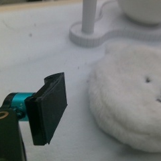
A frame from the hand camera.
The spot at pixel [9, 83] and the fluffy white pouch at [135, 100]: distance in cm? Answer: about 13.8 cm
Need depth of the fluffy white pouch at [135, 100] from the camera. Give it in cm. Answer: about 13.2 cm
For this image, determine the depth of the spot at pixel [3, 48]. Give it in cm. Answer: about 21.7 cm
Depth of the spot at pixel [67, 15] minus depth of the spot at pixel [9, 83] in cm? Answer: about 12.7 cm
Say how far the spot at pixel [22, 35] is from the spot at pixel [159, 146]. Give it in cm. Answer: about 23.9 cm
